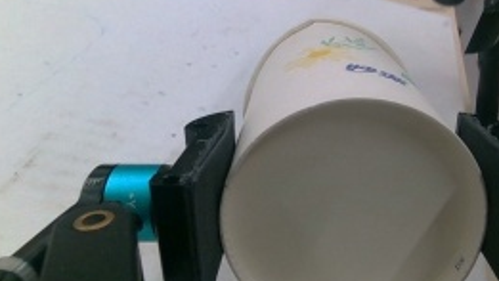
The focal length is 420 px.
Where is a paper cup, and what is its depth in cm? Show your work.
Pixel: (354, 203)
Opposite edges: (234, 267), (435, 115)
Apparent span = √((435 - 234)² + (267 - 115)²) = 252 px
Real span ≈ 5.0 cm
Depth = focal length · real span / apparent span = 420 · 5.0 / 252 = 8.3 cm
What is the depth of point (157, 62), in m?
0.32
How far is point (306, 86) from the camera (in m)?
0.08
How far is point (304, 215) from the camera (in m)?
0.08
